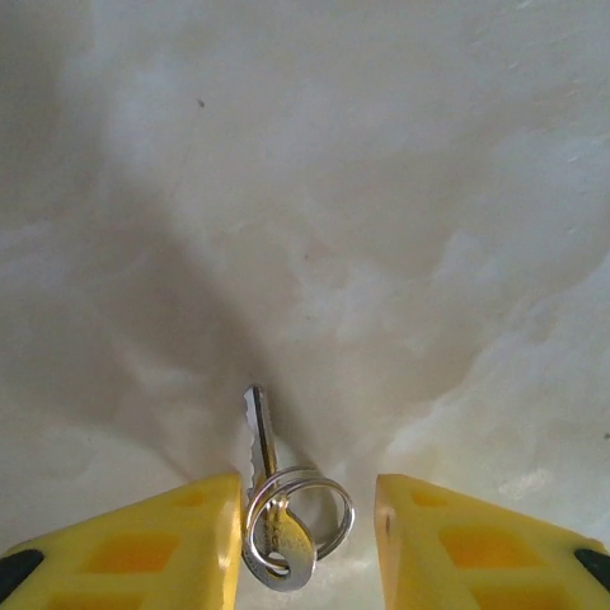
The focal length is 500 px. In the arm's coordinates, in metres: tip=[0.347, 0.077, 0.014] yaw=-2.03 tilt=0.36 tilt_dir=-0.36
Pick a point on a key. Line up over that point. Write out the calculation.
Key: at (285, 536)
Spot straight below the gripper: (314, 489)
Gap right in the image ≈ -0.005 m
Gap up in the image ≈ -0.006 m
Image right, in the arm's axes = (cos(yaw), sin(yaw)) = (cos(-2.03), sin(-2.03)) = (-0.443, -0.896)
Image up, in the arm's axes = (-sin(yaw), cos(yaw)) = (0.896, -0.443)
Move = gap right · image right + gap up · image up = -0.005 · (-0.443, -0.896) + (-0.006) · (0.896, -0.443) = (-0.003, 0.007) m
New position = tip + move = (0.347, 0.077) + (-0.003, 0.007) = (0.344, 0.084) m
Length of the move = √((-0.003)² + 0.007²) = 0.008 m
Lined up before the move (within 0.02 m)? 0.008 < 0.02, so yes
